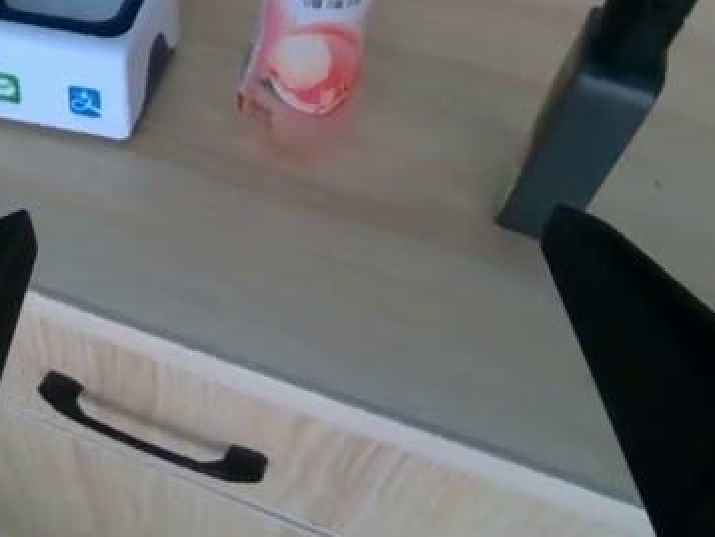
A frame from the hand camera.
Prompt: How long would a straight line from the dark grey bottle at 601,93 to the pink drink bottle at 323,7 be?
Response: 123 millimetres

Prompt: Say the depth of the spot at 359,343.
Response: 304 millimetres

Prompt: distance camera the pink drink bottle at 323,7
Response: 294 millimetres

